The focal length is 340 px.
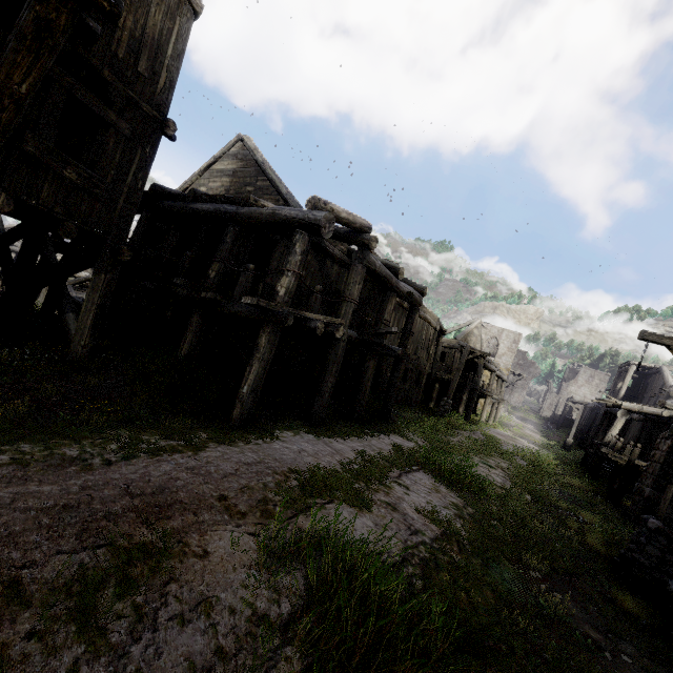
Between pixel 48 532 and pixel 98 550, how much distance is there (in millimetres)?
438

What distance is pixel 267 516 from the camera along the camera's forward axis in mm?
3971

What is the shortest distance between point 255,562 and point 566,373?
7630cm

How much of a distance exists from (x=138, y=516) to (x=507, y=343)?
158 feet

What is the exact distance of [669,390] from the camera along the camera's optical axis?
2786 centimetres

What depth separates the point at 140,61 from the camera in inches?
255

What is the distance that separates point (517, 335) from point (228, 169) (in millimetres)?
42486

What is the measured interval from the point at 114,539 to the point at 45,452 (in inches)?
68.8

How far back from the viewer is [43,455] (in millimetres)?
3793

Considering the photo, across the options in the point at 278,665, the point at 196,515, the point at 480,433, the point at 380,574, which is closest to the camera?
the point at 278,665

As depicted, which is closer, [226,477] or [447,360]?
[226,477]

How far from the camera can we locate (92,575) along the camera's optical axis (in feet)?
8.32

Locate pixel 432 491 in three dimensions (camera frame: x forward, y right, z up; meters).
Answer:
(6.63, 1.90, -3.06)

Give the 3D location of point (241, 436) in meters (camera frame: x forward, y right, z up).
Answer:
(5.71, -1.62, -1.71)

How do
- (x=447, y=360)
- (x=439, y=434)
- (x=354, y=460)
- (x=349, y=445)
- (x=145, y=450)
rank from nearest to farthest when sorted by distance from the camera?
(x=145, y=450) < (x=354, y=460) < (x=349, y=445) < (x=439, y=434) < (x=447, y=360)

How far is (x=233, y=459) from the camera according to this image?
16.2 ft

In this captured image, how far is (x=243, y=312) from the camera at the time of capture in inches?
288

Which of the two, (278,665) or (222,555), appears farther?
(222,555)

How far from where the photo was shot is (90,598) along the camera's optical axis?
237 cm

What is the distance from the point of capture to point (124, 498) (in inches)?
138

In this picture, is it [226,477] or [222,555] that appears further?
[226,477]

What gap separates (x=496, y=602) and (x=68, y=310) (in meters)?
9.71

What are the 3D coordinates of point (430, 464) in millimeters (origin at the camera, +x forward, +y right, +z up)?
(7906, 2211, -3002)
